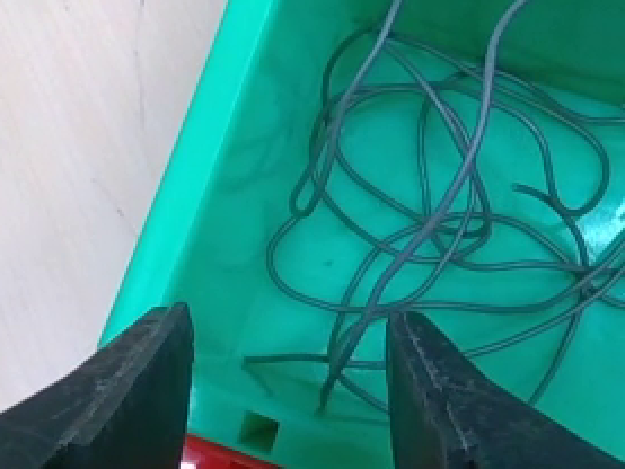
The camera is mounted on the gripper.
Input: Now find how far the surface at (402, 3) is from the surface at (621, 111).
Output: 7.0 centimeters
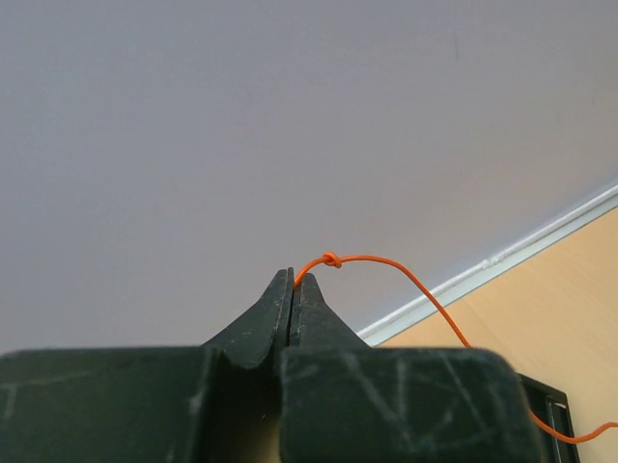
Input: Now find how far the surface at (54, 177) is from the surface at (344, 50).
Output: 27.1 centimeters
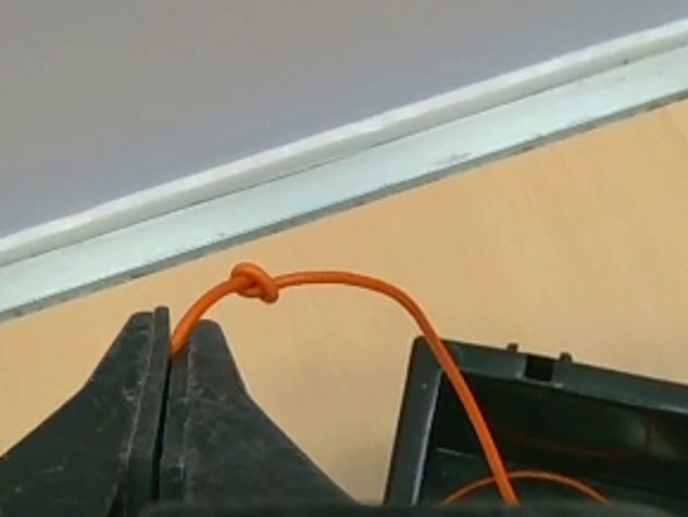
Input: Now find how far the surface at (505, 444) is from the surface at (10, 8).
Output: 20.7 centimeters
